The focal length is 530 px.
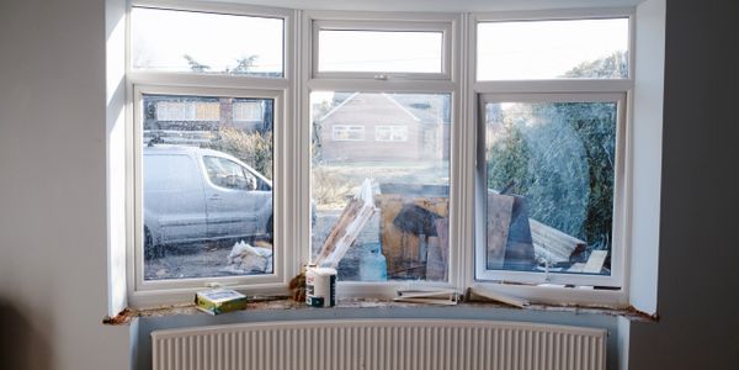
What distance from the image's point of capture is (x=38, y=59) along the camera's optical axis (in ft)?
7.98

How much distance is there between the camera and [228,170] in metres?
2.92

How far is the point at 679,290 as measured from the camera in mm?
2666

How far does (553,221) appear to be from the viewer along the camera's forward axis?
3031 mm

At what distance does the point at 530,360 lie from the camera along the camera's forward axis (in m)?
2.78

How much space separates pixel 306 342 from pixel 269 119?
122 cm

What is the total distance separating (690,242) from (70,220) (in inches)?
118

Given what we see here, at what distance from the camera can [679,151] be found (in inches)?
104

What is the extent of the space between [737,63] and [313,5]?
216 cm

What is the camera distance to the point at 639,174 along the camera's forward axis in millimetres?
2838

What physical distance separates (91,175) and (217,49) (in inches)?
36.4

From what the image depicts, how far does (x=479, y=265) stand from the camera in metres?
3.08

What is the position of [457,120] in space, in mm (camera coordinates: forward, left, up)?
(3021, -501, 368)

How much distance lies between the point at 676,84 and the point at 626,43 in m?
0.43

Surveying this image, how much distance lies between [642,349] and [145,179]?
2703 millimetres

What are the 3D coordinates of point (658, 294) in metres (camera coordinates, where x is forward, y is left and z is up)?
(2.67, -1.45, -0.55)

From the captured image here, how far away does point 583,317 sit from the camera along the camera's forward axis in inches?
112

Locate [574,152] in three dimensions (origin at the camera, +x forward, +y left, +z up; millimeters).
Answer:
(2992, -1155, 184)
